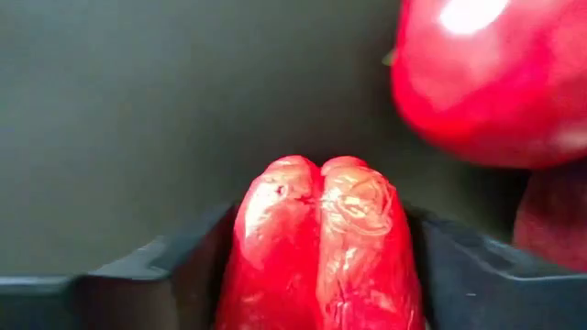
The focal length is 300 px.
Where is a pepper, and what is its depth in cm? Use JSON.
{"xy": [321, 275], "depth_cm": 7.4}
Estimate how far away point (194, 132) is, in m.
0.137
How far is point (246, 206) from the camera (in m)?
0.085
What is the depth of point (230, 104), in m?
0.133
